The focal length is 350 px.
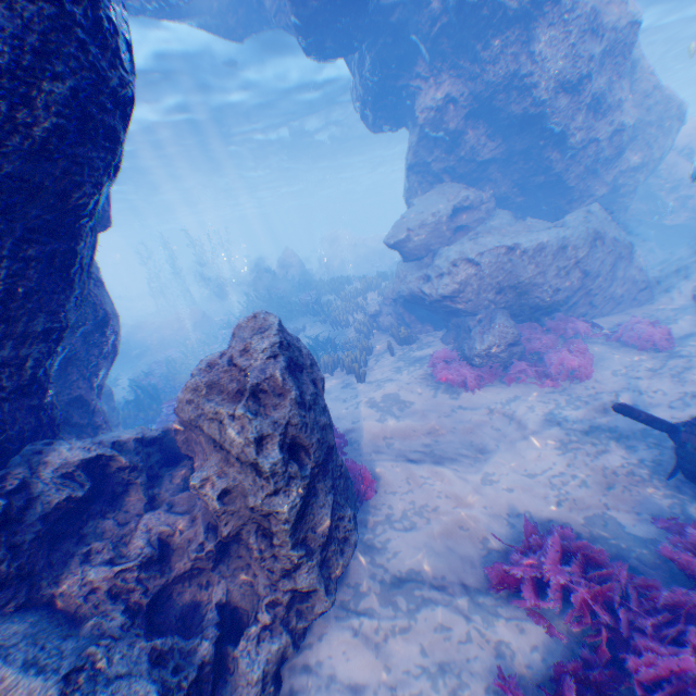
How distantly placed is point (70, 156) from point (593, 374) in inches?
448

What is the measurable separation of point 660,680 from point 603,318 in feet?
36.4

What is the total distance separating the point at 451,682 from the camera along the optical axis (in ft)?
13.5

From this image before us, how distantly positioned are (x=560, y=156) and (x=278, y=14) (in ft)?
31.7

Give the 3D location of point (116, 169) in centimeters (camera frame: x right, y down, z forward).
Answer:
(-265, -205, 398)

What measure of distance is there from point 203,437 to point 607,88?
1433 cm

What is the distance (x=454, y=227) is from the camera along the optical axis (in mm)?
12453

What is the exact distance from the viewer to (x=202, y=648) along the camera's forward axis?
3787 mm

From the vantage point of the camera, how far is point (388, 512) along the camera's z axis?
6.35 meters

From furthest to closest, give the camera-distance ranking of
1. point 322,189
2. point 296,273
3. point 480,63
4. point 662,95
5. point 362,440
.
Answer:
point 322,189 > point 296,273 > point 662,95 > point 480,63 > point 362,440

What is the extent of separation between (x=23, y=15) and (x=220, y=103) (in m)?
20.1

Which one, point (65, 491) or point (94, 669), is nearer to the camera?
point (94, 669)

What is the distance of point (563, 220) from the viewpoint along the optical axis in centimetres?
1167

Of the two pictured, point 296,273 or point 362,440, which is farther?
point 296,273

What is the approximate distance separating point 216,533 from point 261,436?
1.58 metres

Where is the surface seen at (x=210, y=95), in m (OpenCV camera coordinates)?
(-7.10, -13.04, 17.95)

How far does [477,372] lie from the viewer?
981 cm

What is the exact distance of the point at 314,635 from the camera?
4500 mm

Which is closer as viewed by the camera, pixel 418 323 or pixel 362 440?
pixel 362 440

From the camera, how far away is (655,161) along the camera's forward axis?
1336 centimetres

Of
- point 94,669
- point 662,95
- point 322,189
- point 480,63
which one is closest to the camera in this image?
point 94,669

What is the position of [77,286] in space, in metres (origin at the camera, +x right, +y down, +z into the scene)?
(-3.26, -0.74, 4.20)

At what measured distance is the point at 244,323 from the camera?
4.83 m
